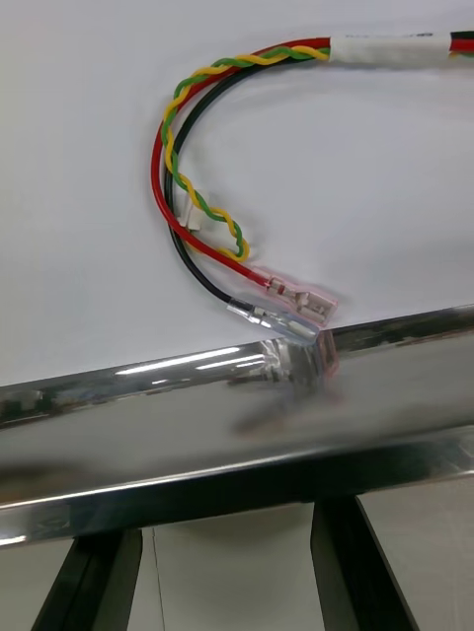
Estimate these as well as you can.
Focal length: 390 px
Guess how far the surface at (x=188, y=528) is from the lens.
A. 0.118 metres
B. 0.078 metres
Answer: A
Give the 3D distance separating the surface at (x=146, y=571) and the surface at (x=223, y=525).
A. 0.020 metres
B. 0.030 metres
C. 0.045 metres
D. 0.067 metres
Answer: B
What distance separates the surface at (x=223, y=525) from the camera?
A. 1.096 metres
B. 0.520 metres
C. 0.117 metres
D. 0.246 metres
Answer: C
